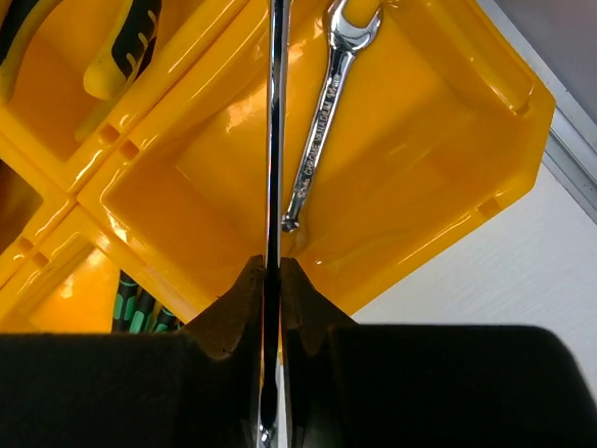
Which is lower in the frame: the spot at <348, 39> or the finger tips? The finger tips.
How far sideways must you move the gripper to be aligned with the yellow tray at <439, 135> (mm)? right by 91
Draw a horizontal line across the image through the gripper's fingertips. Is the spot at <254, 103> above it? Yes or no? Yes.
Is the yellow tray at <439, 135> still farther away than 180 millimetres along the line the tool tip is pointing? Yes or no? No.
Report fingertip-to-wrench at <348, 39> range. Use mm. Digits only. 127
